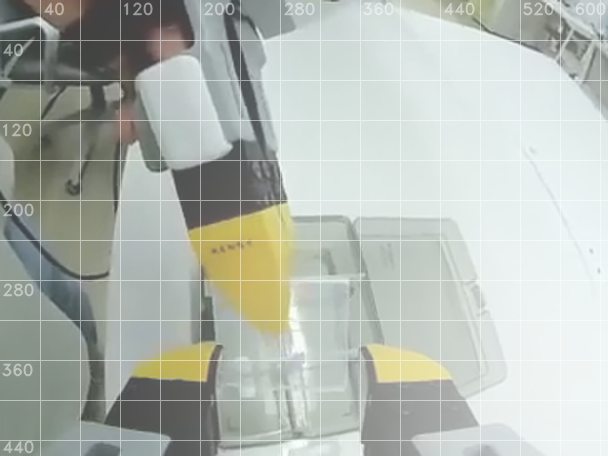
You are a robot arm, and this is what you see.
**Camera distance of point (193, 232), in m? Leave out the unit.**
0.106

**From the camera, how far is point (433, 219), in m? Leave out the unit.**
0.320

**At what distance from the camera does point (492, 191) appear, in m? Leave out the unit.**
0.413

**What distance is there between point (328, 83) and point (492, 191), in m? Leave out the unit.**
0.270

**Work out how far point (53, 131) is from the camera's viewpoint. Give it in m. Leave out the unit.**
1.218

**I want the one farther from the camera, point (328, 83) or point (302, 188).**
point (328, 83)

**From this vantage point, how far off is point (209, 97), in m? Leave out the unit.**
0.089

